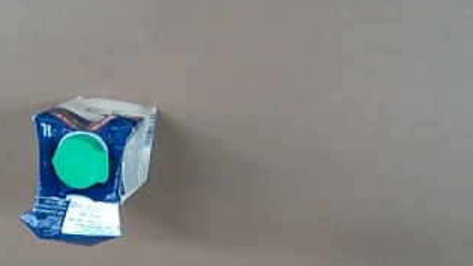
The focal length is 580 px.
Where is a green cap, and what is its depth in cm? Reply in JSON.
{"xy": [81, 158], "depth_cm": 34.7}
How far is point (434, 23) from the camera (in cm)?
52.4
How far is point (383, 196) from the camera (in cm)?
54.7
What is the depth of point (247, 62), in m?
0.530
